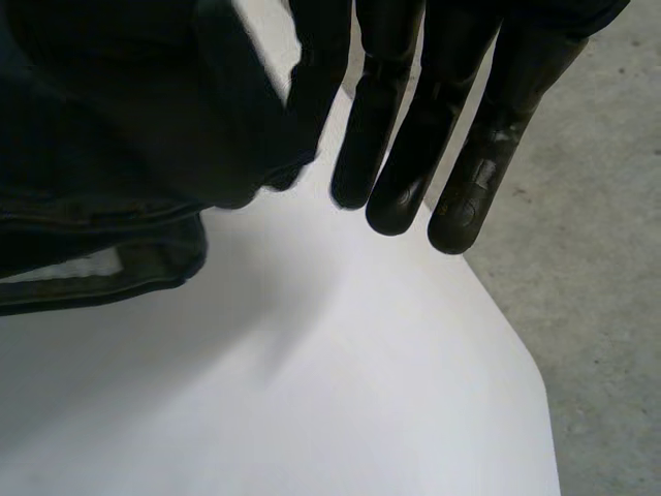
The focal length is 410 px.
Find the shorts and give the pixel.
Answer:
[94,216]

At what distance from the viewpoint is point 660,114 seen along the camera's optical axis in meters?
0.442

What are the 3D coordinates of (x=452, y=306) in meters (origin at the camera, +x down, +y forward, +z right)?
(0.066, 0.433, 0.134)

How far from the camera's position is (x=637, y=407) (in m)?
0.549

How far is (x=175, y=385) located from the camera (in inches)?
6.16

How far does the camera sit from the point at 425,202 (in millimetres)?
569

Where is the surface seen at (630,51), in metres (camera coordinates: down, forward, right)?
(-0.209, 0.435, 0.327)

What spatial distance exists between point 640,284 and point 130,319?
0.579m

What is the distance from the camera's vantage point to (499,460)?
13.74 inches

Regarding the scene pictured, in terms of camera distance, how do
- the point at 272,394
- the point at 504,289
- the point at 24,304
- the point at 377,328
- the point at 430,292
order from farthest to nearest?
the point at 504,289 → the point at 430,292 → the point at 377,328 → the point at 272,394 → the point at 24,304

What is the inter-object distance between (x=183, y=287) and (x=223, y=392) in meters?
0.049

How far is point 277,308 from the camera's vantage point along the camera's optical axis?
0.220m

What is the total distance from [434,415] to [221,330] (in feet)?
0.621

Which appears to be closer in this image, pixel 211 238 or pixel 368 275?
pixel 211 238

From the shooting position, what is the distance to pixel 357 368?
0.250 m

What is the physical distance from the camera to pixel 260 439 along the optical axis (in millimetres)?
174

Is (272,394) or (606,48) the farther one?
(606,48)

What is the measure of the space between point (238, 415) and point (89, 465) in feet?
0.193
